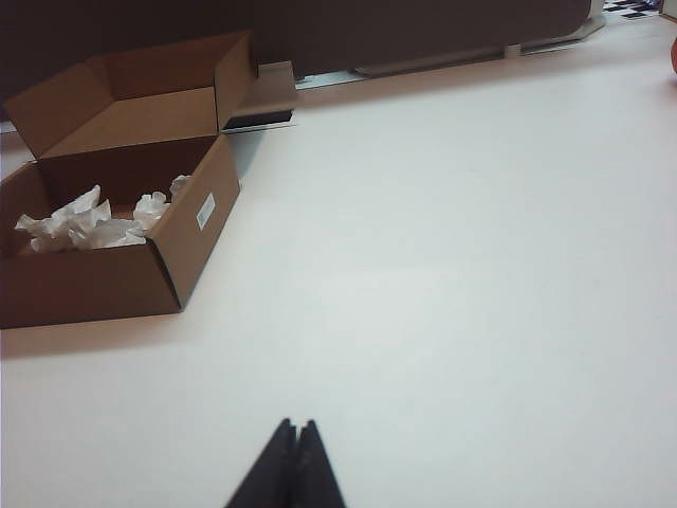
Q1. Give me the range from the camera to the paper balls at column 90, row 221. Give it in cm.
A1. 38.0

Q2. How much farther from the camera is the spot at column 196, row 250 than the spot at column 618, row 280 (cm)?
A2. 7.1

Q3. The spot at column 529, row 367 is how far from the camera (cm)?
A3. 26.1

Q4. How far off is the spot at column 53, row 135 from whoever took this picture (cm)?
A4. 51.3

